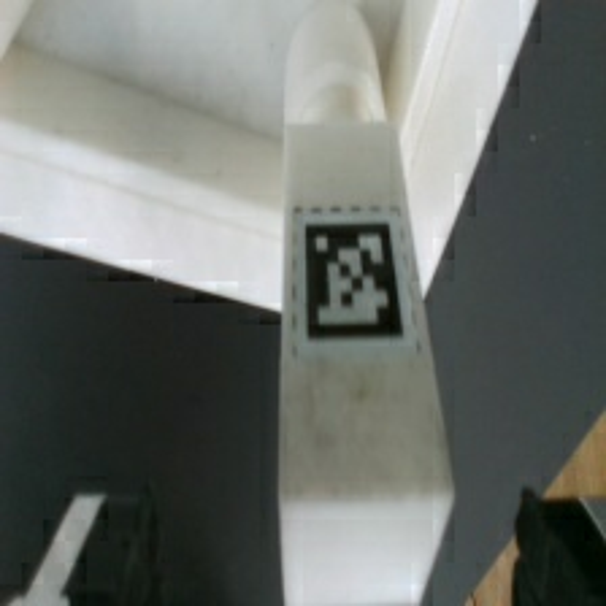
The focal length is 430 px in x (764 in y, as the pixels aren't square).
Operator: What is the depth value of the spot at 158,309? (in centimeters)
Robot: Depth: 20.4 centimeters.
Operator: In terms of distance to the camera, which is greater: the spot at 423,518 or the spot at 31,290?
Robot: the spot at 31,290
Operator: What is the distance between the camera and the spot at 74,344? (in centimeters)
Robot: That's 21.2 centimeters.
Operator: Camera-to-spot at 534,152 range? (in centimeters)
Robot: Maybe 17.5 centimeters.
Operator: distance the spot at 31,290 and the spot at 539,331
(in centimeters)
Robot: It comes to 24.6 centimeters.
